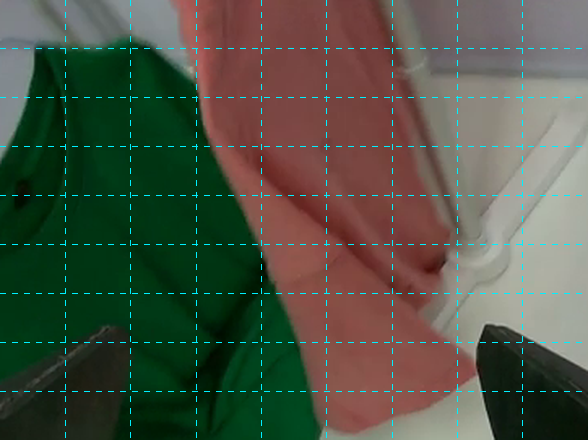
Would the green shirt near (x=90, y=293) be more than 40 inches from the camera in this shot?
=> no
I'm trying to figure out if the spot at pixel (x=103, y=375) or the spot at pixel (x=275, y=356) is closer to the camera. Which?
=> the spot at pixel (x=103, y=375)
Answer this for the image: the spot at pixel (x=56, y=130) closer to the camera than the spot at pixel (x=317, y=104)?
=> no
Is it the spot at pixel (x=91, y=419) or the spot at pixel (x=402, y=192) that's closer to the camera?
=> the spot at pixel (x=91, y=419)
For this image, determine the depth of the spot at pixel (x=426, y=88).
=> about 17.1 inches
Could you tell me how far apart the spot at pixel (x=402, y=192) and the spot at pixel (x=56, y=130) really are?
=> about 10.1 inches
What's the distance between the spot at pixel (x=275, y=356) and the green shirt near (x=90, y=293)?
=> about 7.6 inches
